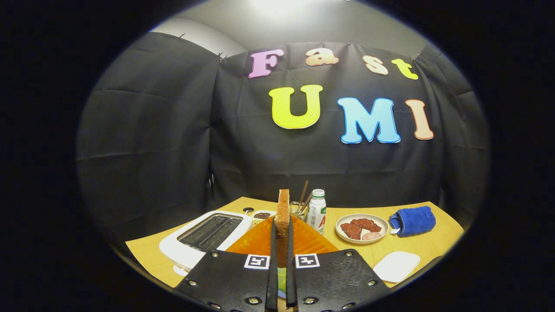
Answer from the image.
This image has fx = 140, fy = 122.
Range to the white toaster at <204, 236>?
~19.8 centimetres
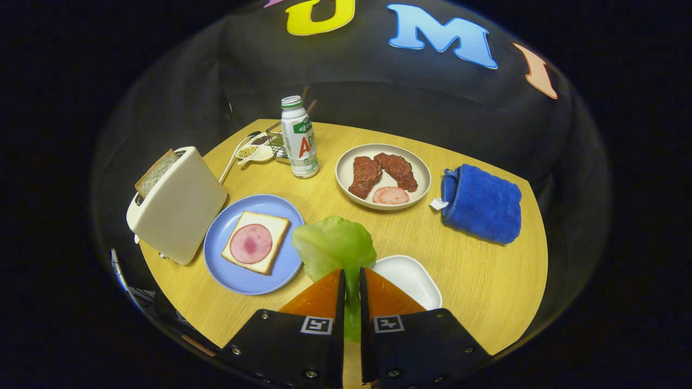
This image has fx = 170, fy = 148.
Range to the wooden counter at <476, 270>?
~21.3 centimetres
